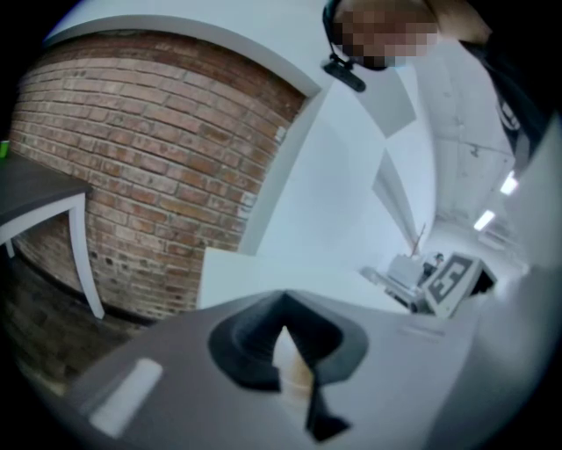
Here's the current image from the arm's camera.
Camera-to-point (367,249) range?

1.148m.

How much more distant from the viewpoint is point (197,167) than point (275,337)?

0.318m.

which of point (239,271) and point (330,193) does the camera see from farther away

Point (330,193).

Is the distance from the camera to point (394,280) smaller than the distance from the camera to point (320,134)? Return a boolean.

False

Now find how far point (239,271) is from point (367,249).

1.272m.

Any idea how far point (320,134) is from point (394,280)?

1.447m.

